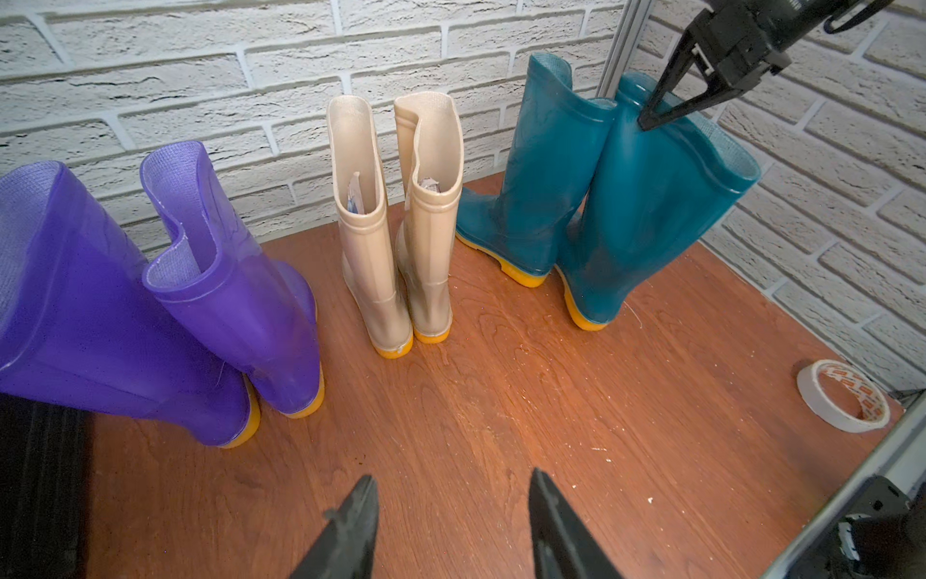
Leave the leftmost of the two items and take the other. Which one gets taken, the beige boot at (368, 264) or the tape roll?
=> The tape roll.
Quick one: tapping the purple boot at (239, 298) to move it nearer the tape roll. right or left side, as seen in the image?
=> Left.
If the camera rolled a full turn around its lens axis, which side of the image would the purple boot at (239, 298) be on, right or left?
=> Left.
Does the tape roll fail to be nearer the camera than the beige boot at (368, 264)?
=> Yes.
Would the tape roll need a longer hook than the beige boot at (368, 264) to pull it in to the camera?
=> Yes.
